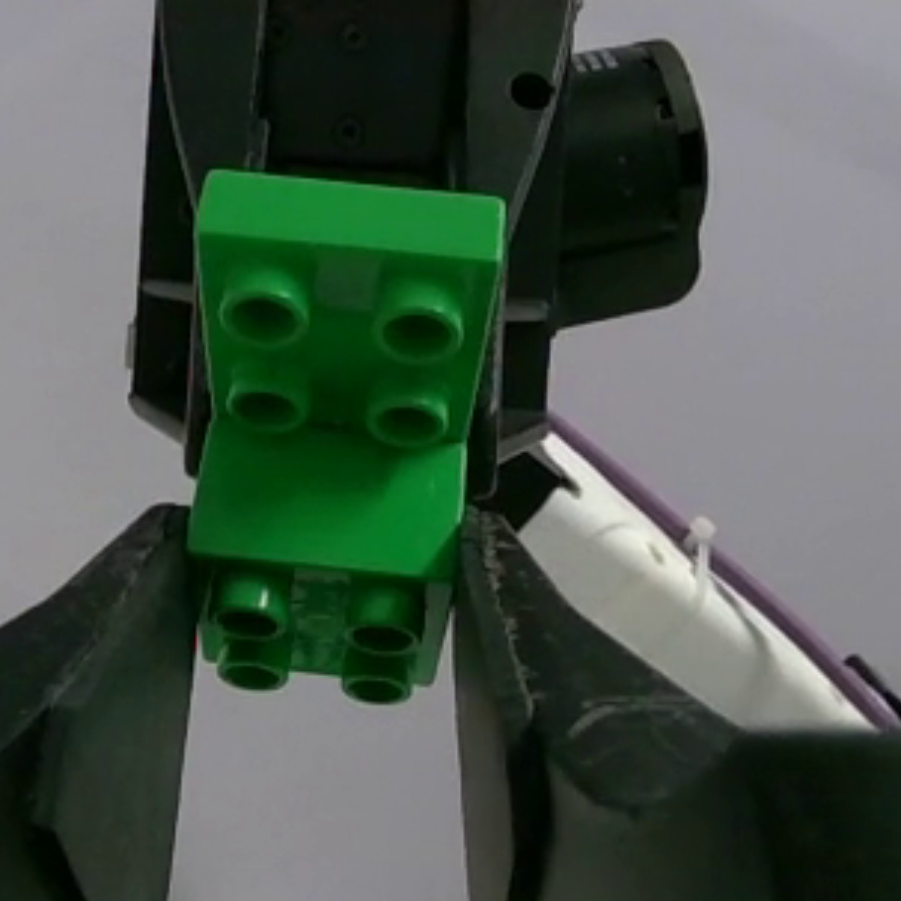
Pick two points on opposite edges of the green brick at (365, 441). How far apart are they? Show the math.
Real size ~ 3.2 cm
Opposite edges: (212, 427), (464, 451)
Size in the image = sqrt((464 - 212)**2 + (451 - 427)**2) = 253 px
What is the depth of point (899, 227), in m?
0.635
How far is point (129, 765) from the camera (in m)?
0.104
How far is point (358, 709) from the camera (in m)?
0.752
